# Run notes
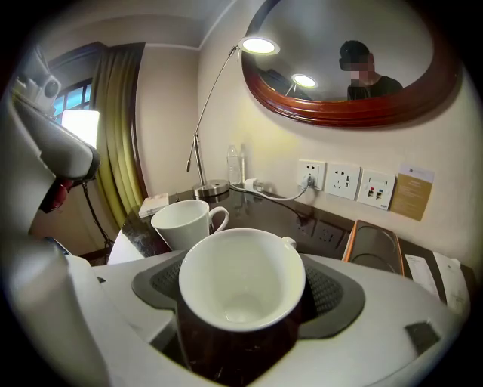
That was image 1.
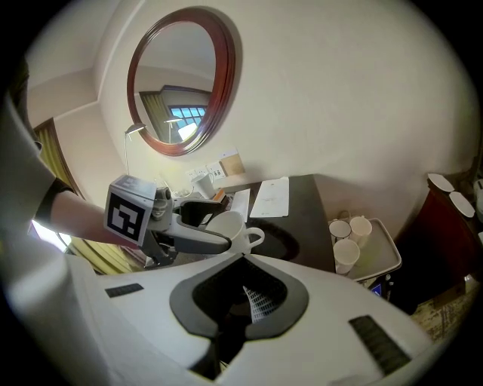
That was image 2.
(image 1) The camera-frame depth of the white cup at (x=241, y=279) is 8.0 cm.
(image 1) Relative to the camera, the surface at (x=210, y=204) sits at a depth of 39.8 cm.
